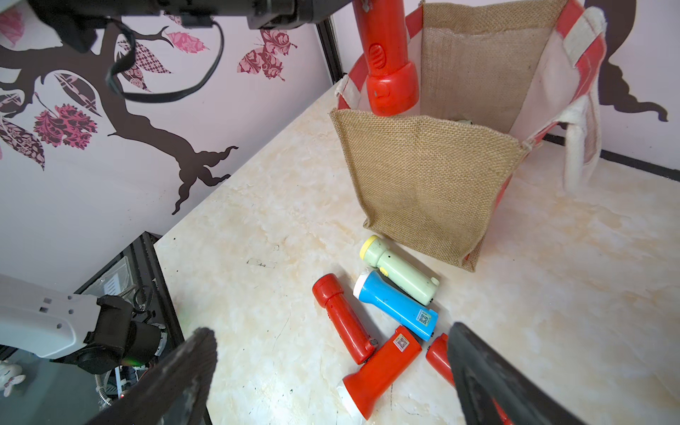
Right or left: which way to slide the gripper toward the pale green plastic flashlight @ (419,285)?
right
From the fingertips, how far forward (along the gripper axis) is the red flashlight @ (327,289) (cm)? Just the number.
21.3
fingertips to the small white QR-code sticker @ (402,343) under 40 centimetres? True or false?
True
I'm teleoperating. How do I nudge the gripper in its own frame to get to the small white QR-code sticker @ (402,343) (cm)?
right: 9.2, down: 20.4, forward: 14.2
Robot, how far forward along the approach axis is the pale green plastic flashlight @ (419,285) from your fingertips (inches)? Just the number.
7.7
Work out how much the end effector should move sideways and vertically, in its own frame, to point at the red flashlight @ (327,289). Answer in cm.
left: 0.9, down: 18.7
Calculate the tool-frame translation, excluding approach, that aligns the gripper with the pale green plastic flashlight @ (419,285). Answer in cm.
right: 12.4, down: 16.2
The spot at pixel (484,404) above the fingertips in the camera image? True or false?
False
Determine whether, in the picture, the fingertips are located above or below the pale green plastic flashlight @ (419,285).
Below
